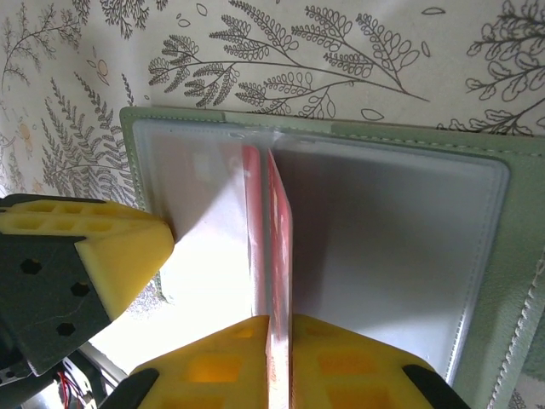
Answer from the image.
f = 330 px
Measured in 3D, the distance from the holder at x=400, y=247 to the surface at x=130, y=265 is 10.0cm.
The depth of the surface at x=311, y=79 is 9.9cm.
Out of the holder at x=400, y=247 and the surface at x=122, y=63, closest to the camera is the holder at x=400, y=247.
The camera sees the surface at x=191, y=132 at a depth of 13.2cm.
Along the camera's viewing axis, the surface at x=511, y=339 is 9.0cm out.
The offset in depth of the surface at x=53, y=83 relative to the surface at x=111, y=14 is 4.9cm.
